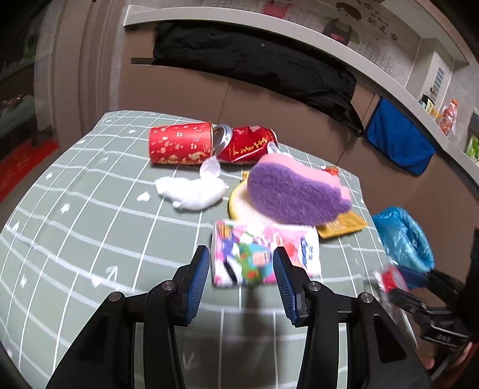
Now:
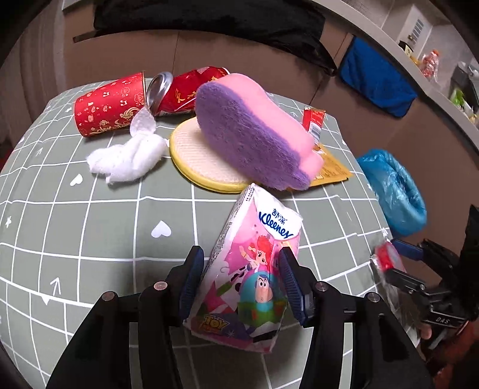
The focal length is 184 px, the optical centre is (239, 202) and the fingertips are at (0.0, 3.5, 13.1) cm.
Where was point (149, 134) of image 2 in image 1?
[213, 177]
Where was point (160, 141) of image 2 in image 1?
[222, 185]
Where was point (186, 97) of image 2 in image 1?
[240, 151]
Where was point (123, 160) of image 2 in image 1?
[193, 193]
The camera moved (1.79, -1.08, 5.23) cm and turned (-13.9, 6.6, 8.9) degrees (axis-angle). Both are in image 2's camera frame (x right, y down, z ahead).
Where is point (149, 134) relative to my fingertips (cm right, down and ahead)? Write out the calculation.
In image 1: (213, 177)
Lens distortion: too large to triangulate
Depth by eye ≈ 13.4 cm
Right of the camera ≈ -7.6 cm
Down from the camera ≈ -5.7 cm
From the fingertips = (right, down, depth) - fingertips = (-7.6, -5.7, 13.4) - (0.0, 3.5, 13.1) = (-7.6, -9.2, 0.3) cm
Between the fingers? no
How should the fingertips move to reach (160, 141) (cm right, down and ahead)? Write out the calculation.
In image 1: (222, 185)
Lens distortion: too large to triangulate
Depth by eye ≈ 13.9 cm
Right of the camera ≈ -6.7 cm
Down from the camera ≈ -5.1 cm
From the fingertips = (right, down, depth) - fingertips = (-6.7, -5.1, 13.9) - (0.0, 3.5, 13.1) = (-6.7, -8.6, 0.8) cm
Between the fingers? no
